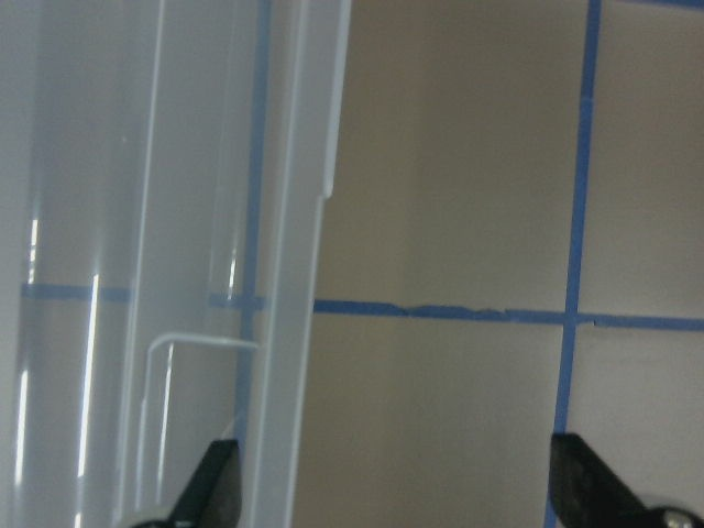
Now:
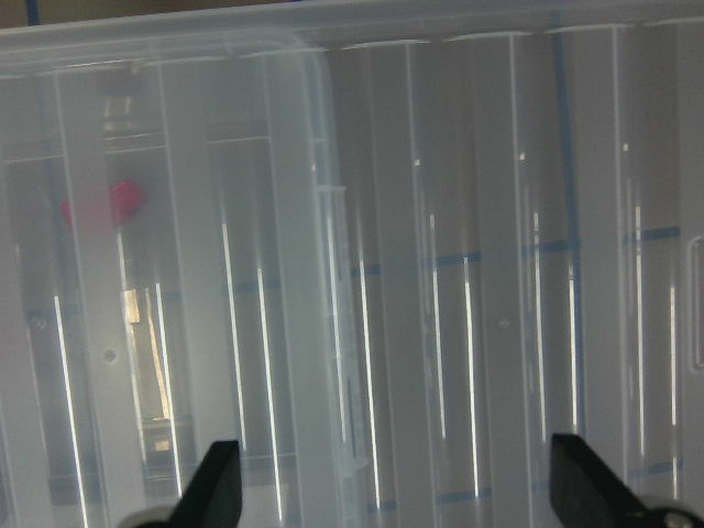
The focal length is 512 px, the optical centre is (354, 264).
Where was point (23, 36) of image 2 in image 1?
out of view
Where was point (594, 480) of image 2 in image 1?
on the gripper
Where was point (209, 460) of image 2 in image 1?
on the gripper
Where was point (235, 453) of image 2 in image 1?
on the gripper
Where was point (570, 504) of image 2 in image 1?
on the gripper
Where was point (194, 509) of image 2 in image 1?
on the gripper
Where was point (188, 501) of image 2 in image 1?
on the gripper
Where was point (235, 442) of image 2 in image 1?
on the gripper
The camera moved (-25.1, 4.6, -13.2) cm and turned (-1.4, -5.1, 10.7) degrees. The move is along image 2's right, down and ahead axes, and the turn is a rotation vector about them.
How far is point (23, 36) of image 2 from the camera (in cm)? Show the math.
Same point in image 1: out of view, so can't triangulate
Estimated depth ≈ 27.6 cm
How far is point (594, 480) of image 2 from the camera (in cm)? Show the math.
Same point in image 1: it moves with the camera, so can't triangulate
Estimated depth ≈ 11.9 cm
